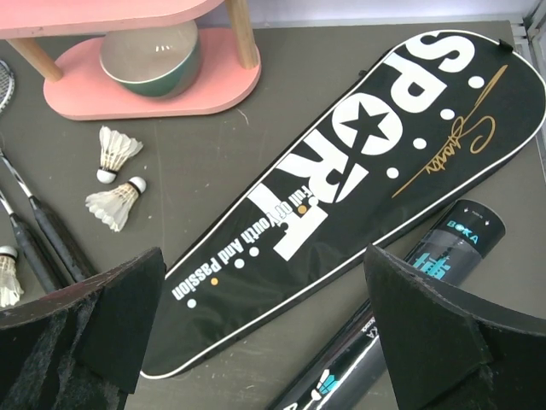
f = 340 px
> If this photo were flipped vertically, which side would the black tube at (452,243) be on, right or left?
right
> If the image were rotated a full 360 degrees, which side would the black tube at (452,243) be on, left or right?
right
